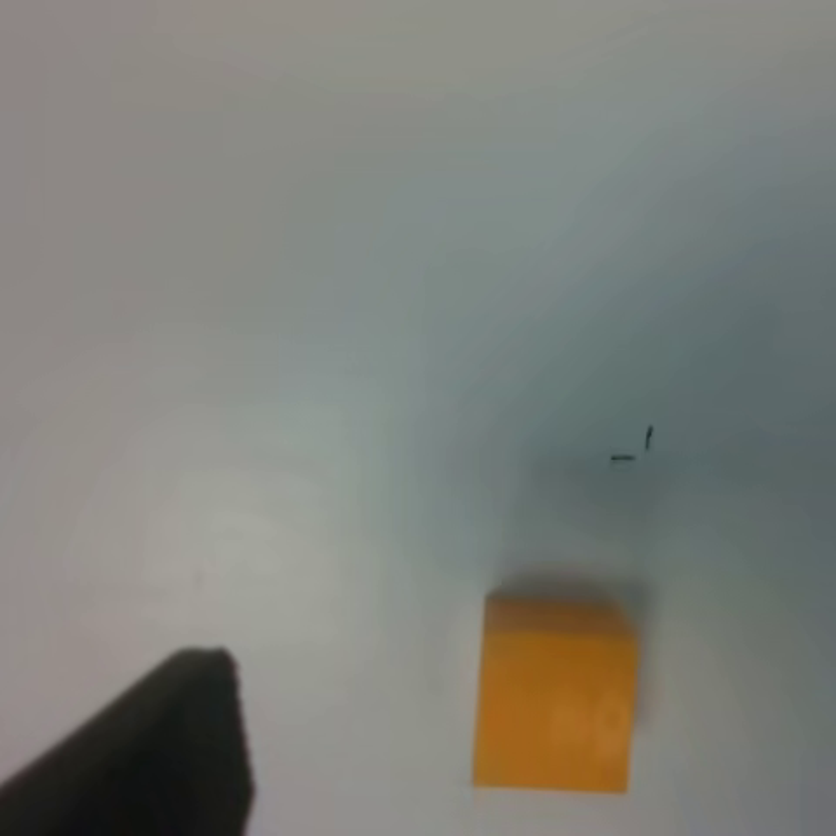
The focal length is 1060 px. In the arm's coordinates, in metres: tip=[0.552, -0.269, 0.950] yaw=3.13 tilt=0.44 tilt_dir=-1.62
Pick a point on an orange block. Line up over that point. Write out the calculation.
Orange block: pixel (559, 666)
Going straight down, the gripper lands at: (535, 546)
Offset right in the image ≈ 0.005 m
Offset up in the image ≈ -0.028 m
Image right, in the arm's axes = (cos(yaw), sin(yaw)) = (cos(3.13), sin(3.13)) = (-1.000, 0.012)
Image up, in the arm's axes = (-sin(yaw), cos(yaw)) = (-0.012, -1.000)
Move = offset right · image right + offset up · image up = 0.005 · (-1.000, 0.012) + (-0.028) · (-0.012, -1.000) = (-0.005, 0.028) m
Goal = tip + move = (0.552, -0.269) + (-0.005, 0.028) = (0.547, -0.241) m
Distance to move = √((-0.005)² + 0.028²) = 0.028 m
Lined up before the move (within 0.02 m)? 0.028 ≥ 0.02, so no
